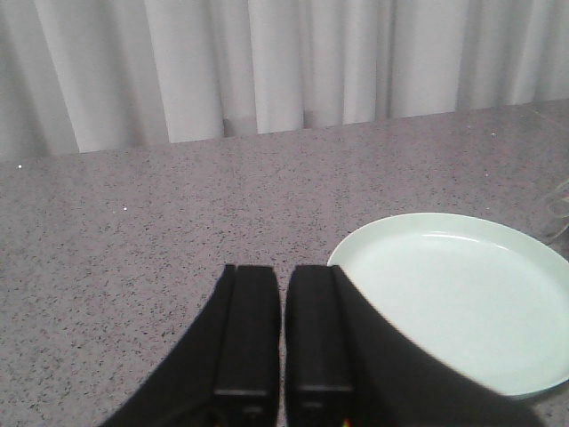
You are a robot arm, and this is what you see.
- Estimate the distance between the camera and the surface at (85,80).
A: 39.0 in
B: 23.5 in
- B: 23.5 in
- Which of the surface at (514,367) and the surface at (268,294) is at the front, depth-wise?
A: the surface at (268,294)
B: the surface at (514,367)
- A: the surface at (268,294)
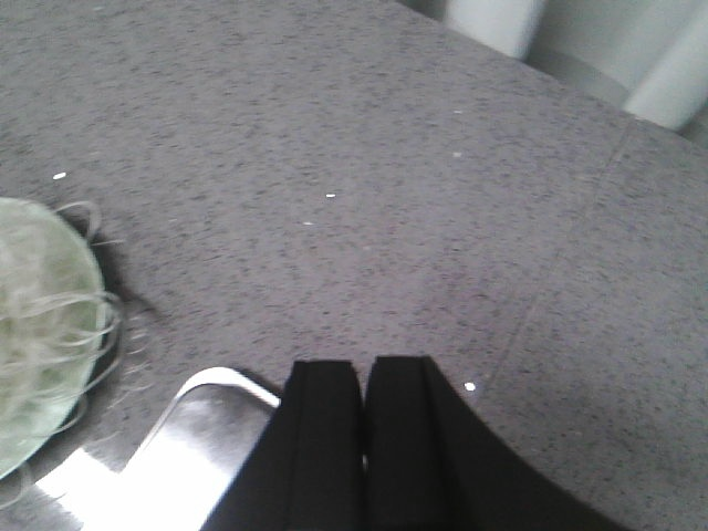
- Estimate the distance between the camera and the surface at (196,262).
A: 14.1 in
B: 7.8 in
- A: 14.1 in
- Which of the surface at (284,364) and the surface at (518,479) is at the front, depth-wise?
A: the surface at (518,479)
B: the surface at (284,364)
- A: the surface at (518,479)
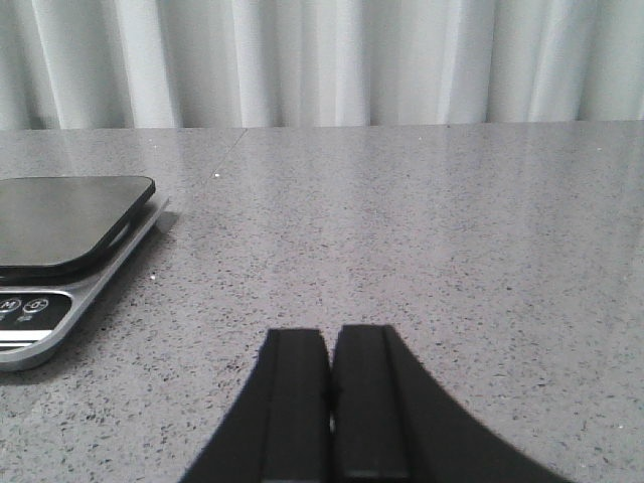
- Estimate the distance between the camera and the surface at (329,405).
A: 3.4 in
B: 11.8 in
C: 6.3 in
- A: 3.4 in
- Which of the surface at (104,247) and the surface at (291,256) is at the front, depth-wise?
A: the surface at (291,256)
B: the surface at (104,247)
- B: the surface at (104,247)
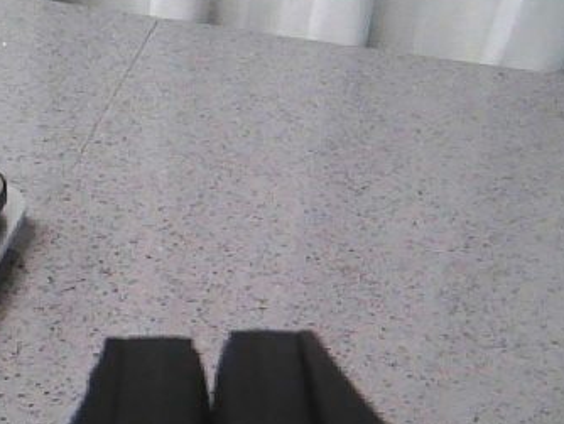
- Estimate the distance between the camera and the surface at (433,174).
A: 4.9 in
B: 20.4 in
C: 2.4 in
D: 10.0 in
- B: 20.4 in
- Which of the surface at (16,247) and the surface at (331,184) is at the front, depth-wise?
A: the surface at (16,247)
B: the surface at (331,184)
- A: the surface at (16,247)
